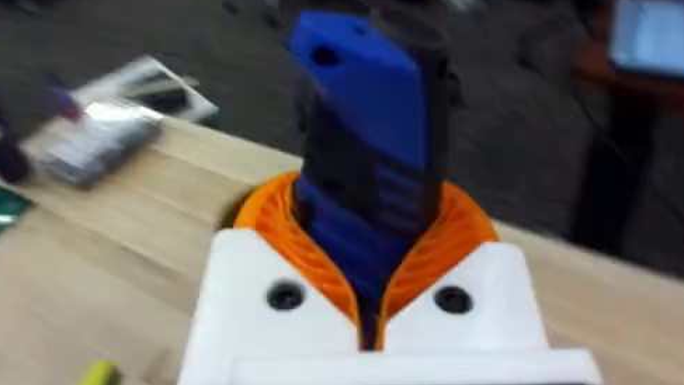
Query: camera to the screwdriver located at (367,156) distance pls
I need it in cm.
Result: 15.7 cm
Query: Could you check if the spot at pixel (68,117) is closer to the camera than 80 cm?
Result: no
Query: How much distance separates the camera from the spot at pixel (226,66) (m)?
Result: 2.787 m
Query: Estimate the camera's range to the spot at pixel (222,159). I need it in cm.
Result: 90.4 cm
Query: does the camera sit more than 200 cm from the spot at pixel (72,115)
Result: no
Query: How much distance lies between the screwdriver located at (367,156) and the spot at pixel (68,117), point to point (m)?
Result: 1.030 m
